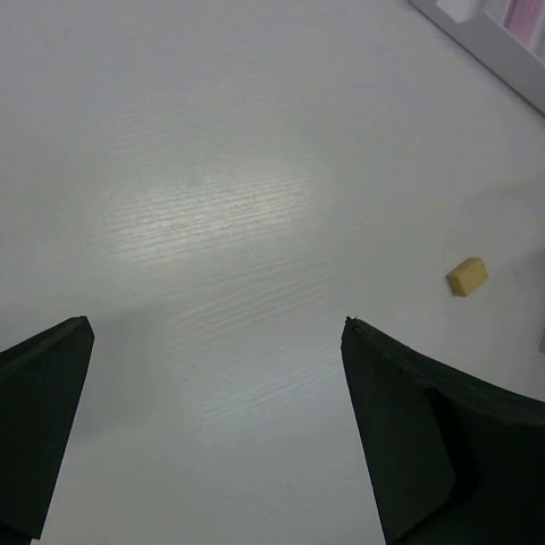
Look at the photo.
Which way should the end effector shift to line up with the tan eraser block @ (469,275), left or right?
right
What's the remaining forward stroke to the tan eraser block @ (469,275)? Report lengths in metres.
0.17
